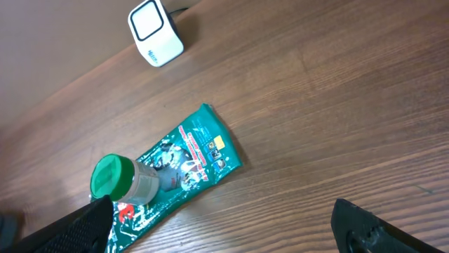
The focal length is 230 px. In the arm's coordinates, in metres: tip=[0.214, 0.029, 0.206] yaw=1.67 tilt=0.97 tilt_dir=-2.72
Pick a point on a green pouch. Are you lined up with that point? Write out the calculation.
Green pouch: at (192, 157)
Going straight down, the gripper lands at: (297, 230)
Error right in the image ~ -0.146 m
Error up in the image ~ 0.108 m
Image right, in the arm's axes = (cos(yaw), sin(yaw)) = (cos(1.67), sin(1.67)) = (-0.099, 0.995)
Image up, in the arm's axes = (-sin(yaw), cos(yaw)) = (-0.995, -0.099)
Move = error right * image right + error up * image up = -0.146 * (-0.099, 0.995) + 0.108 * (-0.995, -0.099) = (-0.093, -0.156) m
New position = tip + move = (0.214, 0.029) + (-0.093, -0.156) = (0.121, -0.127) m
Distance to move = sqrt((-0.093)**2 + (-0.156)**2) = 0.182 m
Lined up (within 0.02 m)? 0.182 >= 0.02, so no
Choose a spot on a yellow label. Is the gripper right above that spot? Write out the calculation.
Yellow label: at (217, 140)
Going straight down, the gripper lands at: (297, 230)
Error right in the image ~ -0.100 m
Error up in the image ~ 0.129 m
Image right, in the arm's axes = (cos(yaw), sin(yaw)) = (cos(1.67), sin(1.67)) = (-0.099, 0.995)
Image up, in the arm's axes = (-sin(yaw), cos(yaw)) = (-0.995, -0.099)
Move = error right * image right + error up * image up = -0.100 * (-0.099, 0.995) + 0.129 * (-0.995, -0.099) = (-0.118, -0.112) m
New position = tip + move = (0.214, 0.029) + (-0.118, -0.112) = (0.096, -0.083) m
Distance to move = sqrt((-0.118)**2 + (-0.112)**2) = 0.163 m
Lined up (within 0.02 m)? 0.163 >= 0.02, so no
